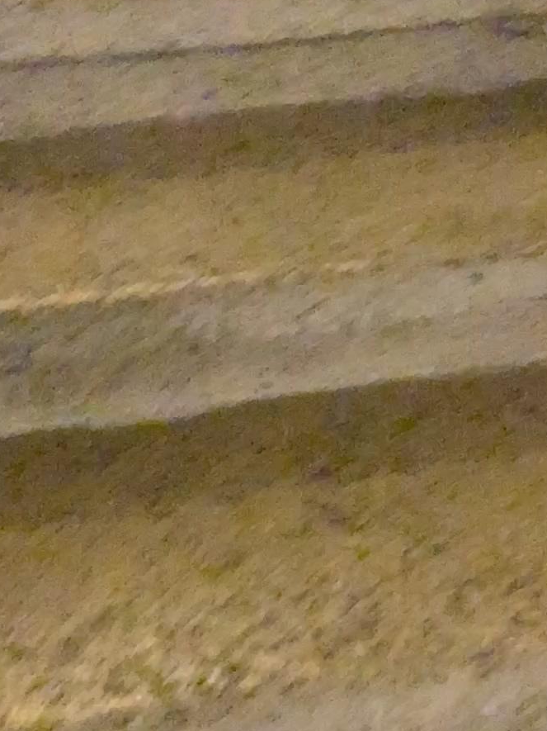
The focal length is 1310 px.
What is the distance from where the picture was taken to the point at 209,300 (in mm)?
1157

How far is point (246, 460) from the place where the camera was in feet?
3.85

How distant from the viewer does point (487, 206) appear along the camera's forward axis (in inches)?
48.7

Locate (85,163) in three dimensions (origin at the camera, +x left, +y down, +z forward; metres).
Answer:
(0.19, -0.21, 1.36)

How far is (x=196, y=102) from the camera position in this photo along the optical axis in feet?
4.67

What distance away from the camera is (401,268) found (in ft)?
3.87

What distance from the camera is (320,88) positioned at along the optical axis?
1430mm

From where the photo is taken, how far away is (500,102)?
1464 mm

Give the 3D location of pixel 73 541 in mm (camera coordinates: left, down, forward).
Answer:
(166, 146, 1084)

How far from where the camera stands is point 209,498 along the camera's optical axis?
3.71 ft

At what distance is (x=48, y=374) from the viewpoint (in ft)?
3.85

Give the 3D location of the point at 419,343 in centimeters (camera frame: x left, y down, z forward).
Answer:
(-14, -2, 124)
